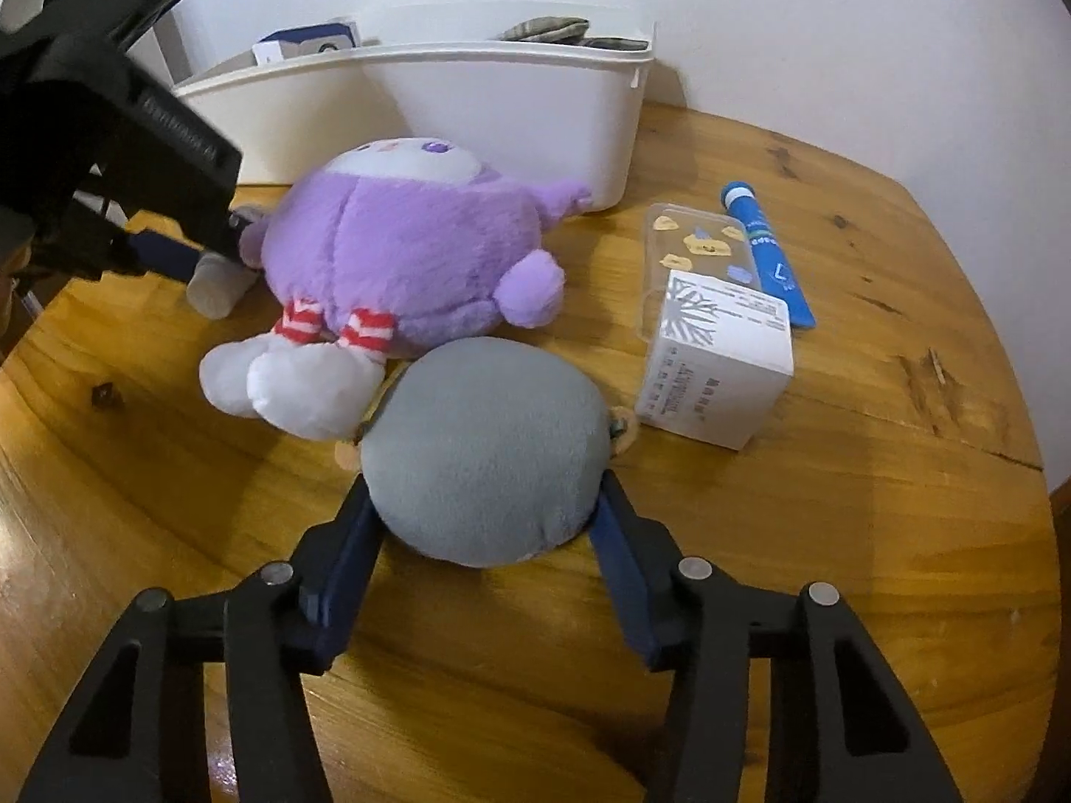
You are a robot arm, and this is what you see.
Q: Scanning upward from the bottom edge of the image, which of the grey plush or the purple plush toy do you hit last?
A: the purple plush toy
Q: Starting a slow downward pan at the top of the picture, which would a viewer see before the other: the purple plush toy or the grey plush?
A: the purple plush toy
